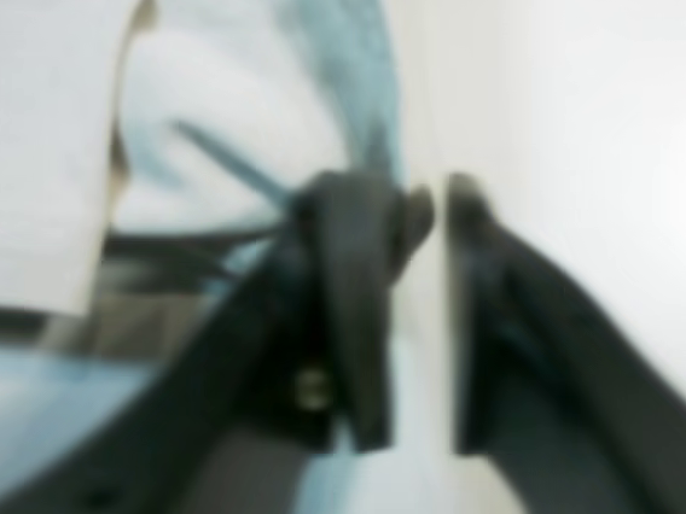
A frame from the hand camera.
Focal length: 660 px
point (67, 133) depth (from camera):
12.3 cm
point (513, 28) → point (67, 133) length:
8.9 cm
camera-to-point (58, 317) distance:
12.2 cm
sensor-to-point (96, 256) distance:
12.2 cm
